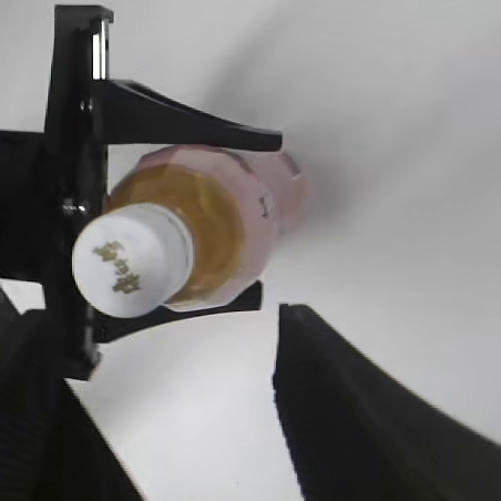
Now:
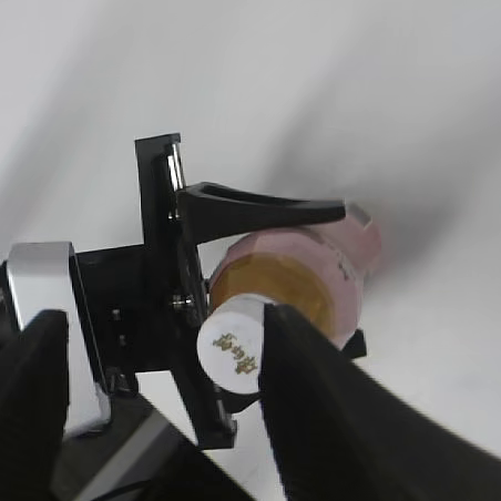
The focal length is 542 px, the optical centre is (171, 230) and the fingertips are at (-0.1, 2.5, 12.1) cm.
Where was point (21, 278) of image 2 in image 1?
out of view
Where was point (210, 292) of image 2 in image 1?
[111, 198]
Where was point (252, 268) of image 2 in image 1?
[163, 180]
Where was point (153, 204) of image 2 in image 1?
[64, 88]
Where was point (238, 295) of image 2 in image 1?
[140, 204]
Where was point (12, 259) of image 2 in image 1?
out of view
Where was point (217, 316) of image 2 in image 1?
[106, 220]
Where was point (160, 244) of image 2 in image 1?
[62, 136]
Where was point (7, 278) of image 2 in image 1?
out of view
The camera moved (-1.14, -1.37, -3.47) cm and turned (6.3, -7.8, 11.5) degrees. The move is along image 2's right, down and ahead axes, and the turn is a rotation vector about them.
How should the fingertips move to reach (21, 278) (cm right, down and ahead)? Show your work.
In image 1: out of view, so can't triangulate
Depth by eye: about 19.0 cm
Right of the camera = (x - centre x) * depth / focal length = (21 - 171) * 19.0 / 542 = -5.3 cm
Down from the camera = (y - centre y) * depth / focal length = (278 - 230) * 19.0 / 542 = 1.7 cm
From the fingertips = (right, down, depth) - fingertips = (-5.3, 1.7, 19.0) - (-0.1, 2.5, 12.1) = (-5.2, -0.8, 6.9) cm
Is that point where the fingertips would close? no
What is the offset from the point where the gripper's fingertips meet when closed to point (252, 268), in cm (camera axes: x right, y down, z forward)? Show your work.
In image 1: (163, 180)
Lens distortion: small
Corrected for the turn = (163, 180) rotated by (-6.3, 7.8, -11.5) degrees = (233, 234)
Disparity in y = 234 - 268 = -34 px
Pixels from centre = 234 - 230 = 4 px
Depth = (focal length * move down - pixels from centre * move ahead) / disparity = (542 * (-1.37) - 4 * (-3.47)) / (-34) = (-742.54 - (-13.88)) / (-34) = -728.66 / (-34) = 21.4 cm
Right of the camera = (x - centre x) * depth / focal length = (252 - 171) * 21.4 / 542 = 3.2 cm
Down from the camera = (y - centre y) * depth / focal length = (268 - 230) * 21.4 / 542 = 1.5 cm
From the fingertips = (right, down, depth) - fingertips = (3.2, 1.5, 21.4) - (-0.1, 2.5, 12.1) = (3.3, -1.0, 9.3) cm
Is that point where the fingertips would close? no
